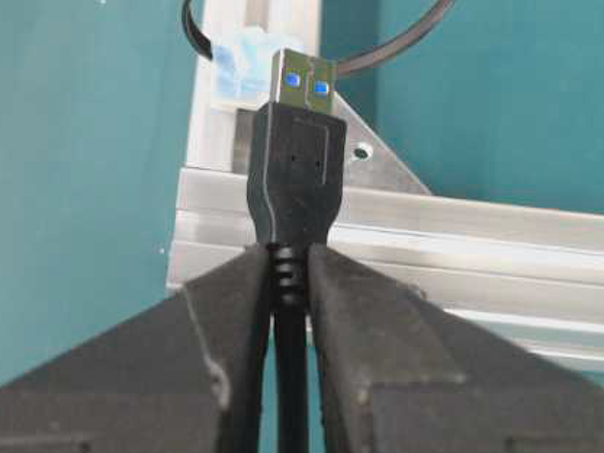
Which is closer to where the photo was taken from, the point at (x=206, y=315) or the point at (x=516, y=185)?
I'd say the point at (x=206, y=315).
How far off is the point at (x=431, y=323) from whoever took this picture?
The camera is 10.3 cm from the point at (x=431, y=323).
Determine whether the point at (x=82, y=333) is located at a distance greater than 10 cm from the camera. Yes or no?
Yes
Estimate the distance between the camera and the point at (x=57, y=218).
Roughly 23.1 cm from the viewpoint.
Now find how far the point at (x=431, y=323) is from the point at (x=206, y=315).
approx 2.6 cm
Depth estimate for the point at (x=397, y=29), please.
I'd estimate 27.2 cm.
